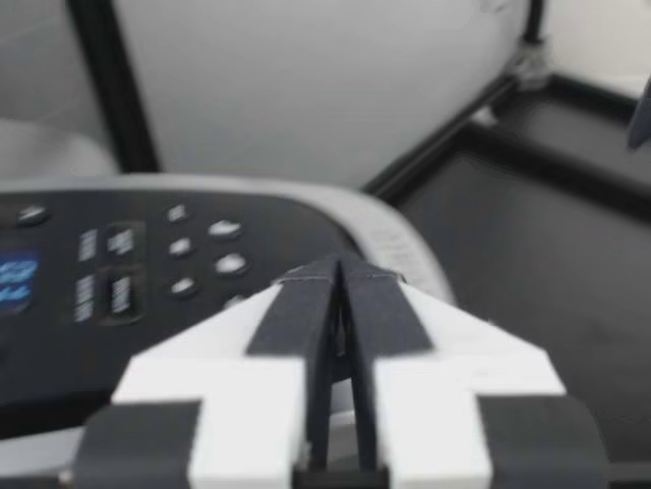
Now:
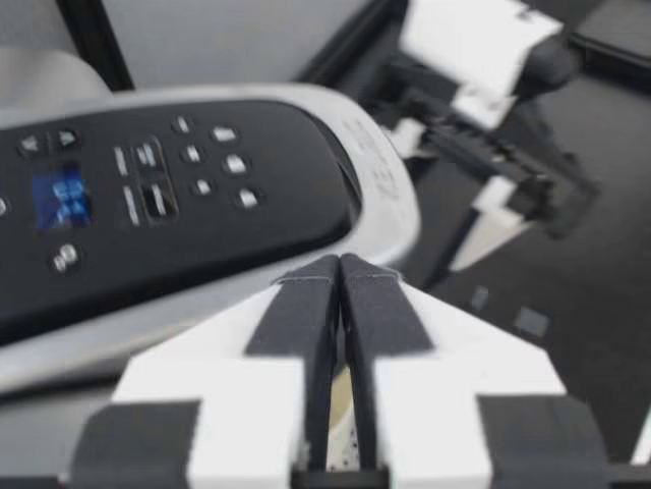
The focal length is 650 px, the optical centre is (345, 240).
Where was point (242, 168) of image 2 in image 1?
[237, 269]
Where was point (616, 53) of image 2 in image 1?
out of view
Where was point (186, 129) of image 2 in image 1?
[180, 219]
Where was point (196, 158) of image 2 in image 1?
[185, 250]
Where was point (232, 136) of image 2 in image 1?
[234, 231]
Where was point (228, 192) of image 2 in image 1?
[214, 292]
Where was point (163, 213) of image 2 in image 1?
[123, 310]
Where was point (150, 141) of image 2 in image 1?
[134, 226]
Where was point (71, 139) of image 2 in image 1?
[40, 215]
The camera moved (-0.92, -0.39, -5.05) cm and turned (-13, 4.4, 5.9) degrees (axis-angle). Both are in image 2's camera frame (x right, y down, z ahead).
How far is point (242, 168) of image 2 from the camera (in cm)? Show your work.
Same point in image 1: (237, 269)
Lens distortion: small
With the camera's turn undone = (237, 269) rotated by (13, -4.4, -5.9) degrees = (179, 134)
Parallax in x = 179 - 242 = -63 px
Pixels from centre = 179 - 345 = -166 px
Depth = (focal length * move right - pixels from centre * move ahead) / parallax = (650 * (-0.92) - (-166) * (-5.05)) / (-63) = (-598 - 838.3) / (-63) = -1436.3 / (-63) = 22.8 cm
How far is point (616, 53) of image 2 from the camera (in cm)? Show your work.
Same point in image 1: out of view, so can't triangulate
Depth: about 62.1 cm
